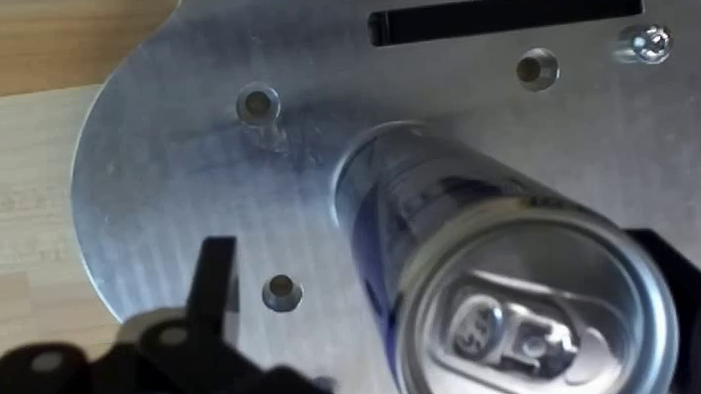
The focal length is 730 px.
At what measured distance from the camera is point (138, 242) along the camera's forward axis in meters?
0.258

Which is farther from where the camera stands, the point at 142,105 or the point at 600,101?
the point at 600,101

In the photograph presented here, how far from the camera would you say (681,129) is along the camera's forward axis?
0.275m

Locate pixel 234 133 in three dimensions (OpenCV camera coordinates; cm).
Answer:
(-4.1, -2.2, 25.4)

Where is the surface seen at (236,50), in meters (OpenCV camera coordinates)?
(-0.040, -0.051, 0.248)

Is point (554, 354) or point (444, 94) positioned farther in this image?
point (444, 94)

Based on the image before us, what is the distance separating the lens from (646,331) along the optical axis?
0.445 feet

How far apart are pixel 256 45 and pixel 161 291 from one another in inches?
3.76

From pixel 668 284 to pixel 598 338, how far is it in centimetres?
1.9

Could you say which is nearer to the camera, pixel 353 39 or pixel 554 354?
pixel 554 354

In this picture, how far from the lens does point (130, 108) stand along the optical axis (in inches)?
9.74

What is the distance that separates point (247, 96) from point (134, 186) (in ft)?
0.169

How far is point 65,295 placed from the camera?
0.910ft

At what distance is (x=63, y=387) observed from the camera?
0.328 feet

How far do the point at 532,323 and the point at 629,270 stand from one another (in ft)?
0.065

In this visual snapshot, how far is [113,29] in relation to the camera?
25.9 centimetres

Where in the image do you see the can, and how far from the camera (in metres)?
[542,317], 0.135 metres

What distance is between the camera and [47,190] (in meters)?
0.268

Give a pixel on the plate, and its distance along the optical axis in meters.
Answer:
(162, 168), 0.253 meters
